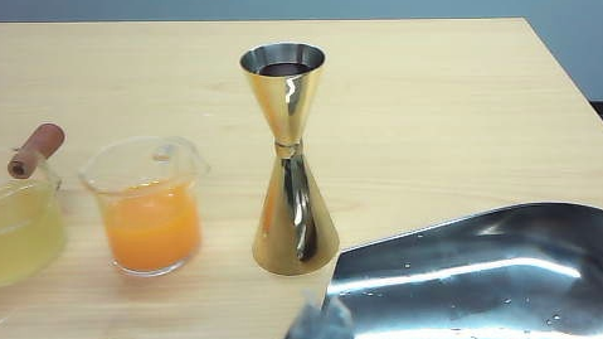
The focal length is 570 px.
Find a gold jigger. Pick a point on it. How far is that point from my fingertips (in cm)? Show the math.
Where the fingertips would meet: at (323, 317), depth ≈ 9.6 cm
Gold jigger: at (296, 241), depth ≈ 32.9 cm
Ahead = object depth − fingertip depth = 32.9 − 9.6 = 23.3 cm
Right of the fingertips ≈ -3.7 cm
Down from the fingertips ≈ 4.7 cm
Total distance = √(ahead² + right² + down²) = √(23.3² + (-3.7)² + 4.7²) = 24.1 cm
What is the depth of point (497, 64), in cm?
59.6
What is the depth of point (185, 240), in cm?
33.4
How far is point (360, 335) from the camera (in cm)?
28.9
